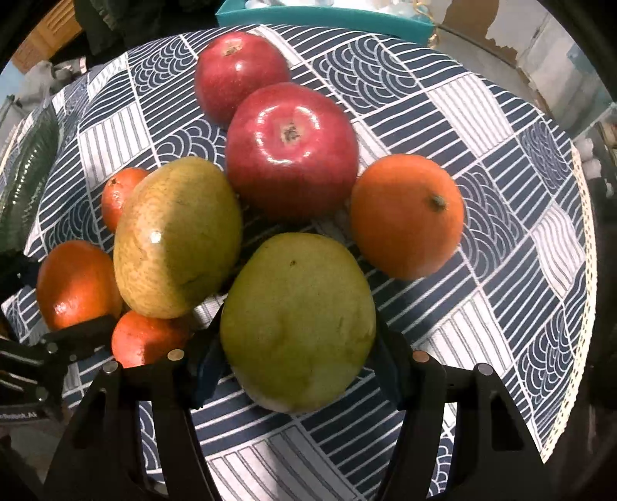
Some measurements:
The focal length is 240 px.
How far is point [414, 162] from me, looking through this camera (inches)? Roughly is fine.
Somewhere near 4 in.
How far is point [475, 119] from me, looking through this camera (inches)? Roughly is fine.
Somewhere near 6 in.
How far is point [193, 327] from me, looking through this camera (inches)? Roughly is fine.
Somewhere near 5 in.
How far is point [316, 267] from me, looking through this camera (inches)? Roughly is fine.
Somewhere near 3 in.
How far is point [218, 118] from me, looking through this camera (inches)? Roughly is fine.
Somewhere near 5 in.
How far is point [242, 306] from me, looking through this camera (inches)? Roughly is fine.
Somewhere near 3 in.
